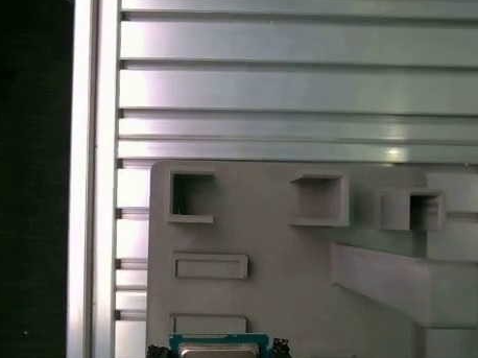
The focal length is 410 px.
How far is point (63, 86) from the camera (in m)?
1.18
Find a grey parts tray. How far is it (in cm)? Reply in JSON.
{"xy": [301, 253], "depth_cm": 32.0}
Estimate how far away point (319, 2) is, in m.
0.34
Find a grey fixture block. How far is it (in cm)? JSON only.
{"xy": [439, 294], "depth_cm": 18.2}
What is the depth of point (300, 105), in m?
0.33
